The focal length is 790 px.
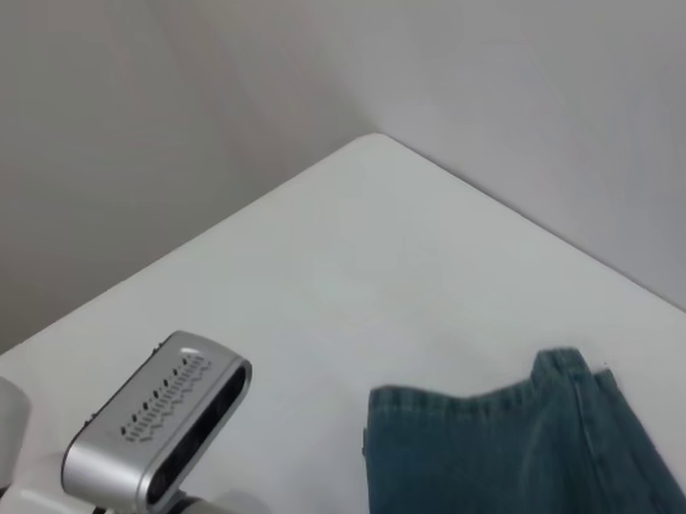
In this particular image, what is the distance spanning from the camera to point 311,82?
1.01 m

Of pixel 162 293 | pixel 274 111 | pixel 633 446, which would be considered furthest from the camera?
pixel 274 111

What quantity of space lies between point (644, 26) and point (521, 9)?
0.367 feet

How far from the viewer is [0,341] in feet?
4.90

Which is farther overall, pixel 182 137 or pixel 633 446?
pixel 182 137

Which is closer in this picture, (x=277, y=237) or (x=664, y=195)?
(x=664, y=195)

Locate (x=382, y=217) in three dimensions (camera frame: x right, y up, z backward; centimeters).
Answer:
(3.9, 3.9, -79.3)

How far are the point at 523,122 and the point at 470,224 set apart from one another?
14.2 centimetres

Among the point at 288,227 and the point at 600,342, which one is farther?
the point at 288,227

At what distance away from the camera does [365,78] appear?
33.55 inches

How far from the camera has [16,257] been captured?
1.44 m

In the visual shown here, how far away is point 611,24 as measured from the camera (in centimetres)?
46.8

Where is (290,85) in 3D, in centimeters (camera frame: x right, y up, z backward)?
(-7.2, 23.9, -110.1)

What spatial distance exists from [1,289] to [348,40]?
0.92 metres

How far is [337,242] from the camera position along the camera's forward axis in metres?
0.79

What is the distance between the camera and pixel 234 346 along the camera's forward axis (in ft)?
2.36

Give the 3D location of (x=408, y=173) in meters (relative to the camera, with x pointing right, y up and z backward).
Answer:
(0.069, 0.089, -0.837)

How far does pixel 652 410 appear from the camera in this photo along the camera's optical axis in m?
0.53

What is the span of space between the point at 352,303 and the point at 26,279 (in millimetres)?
961

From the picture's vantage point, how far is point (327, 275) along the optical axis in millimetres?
753

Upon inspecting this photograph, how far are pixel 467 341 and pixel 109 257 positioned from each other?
1.08m

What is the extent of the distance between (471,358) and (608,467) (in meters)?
0.14

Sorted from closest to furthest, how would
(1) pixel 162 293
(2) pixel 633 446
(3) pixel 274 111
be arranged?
(2) pixel 633 446 < (1) pixel 162 293 < (3) pixel 274 111
